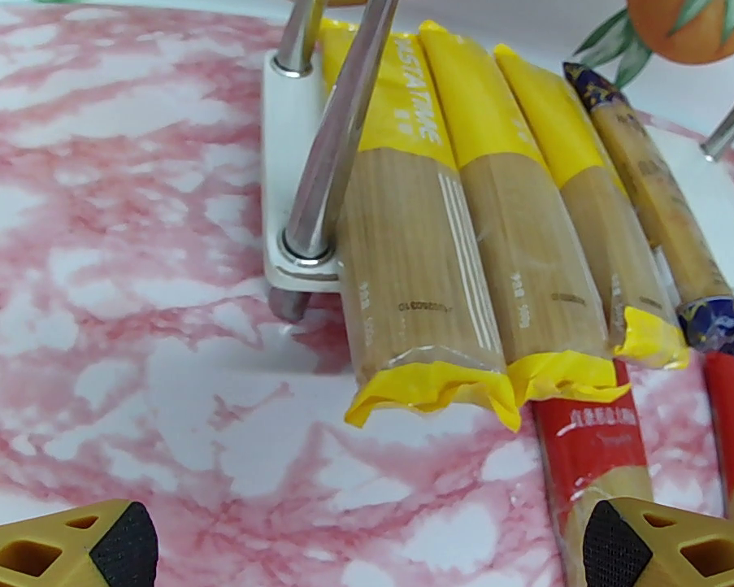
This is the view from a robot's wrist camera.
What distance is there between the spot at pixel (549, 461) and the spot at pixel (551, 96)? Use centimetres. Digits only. 26.2
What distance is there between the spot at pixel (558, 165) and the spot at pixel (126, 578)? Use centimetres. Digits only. 34.2
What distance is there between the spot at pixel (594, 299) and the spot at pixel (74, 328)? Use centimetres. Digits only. 29.7
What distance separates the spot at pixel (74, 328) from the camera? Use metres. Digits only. 0.289
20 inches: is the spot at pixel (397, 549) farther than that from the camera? nope
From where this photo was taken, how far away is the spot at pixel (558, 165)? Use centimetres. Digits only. 34.3
